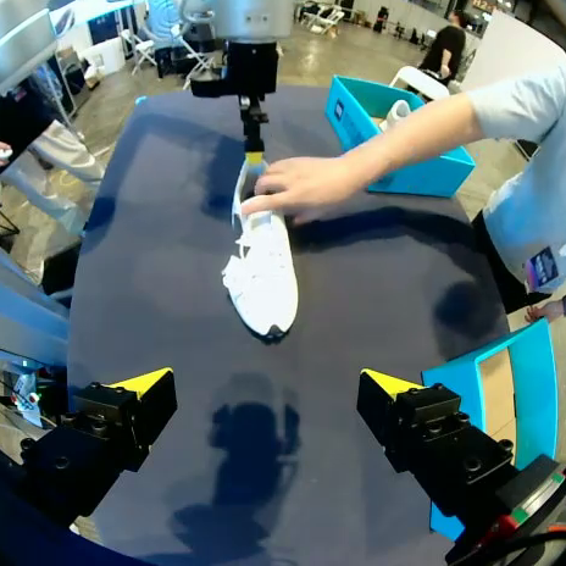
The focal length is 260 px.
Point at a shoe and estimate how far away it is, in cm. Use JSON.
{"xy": [260, 282], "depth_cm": 36.3}
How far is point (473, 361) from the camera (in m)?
0.257
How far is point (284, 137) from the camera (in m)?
0.607
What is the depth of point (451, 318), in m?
0.429
